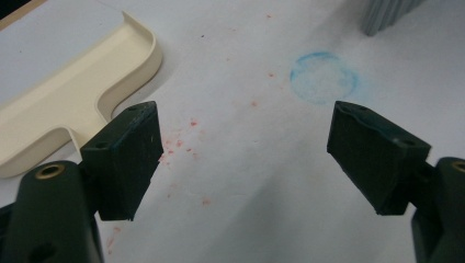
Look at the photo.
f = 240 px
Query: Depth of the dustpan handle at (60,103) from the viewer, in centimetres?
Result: 21.6 centimetres
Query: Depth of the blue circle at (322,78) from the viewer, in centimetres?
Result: 17.1 centimetres
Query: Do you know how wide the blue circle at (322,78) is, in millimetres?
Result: 41 millimetres
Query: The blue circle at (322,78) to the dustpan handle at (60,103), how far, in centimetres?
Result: 22.7 centimetres
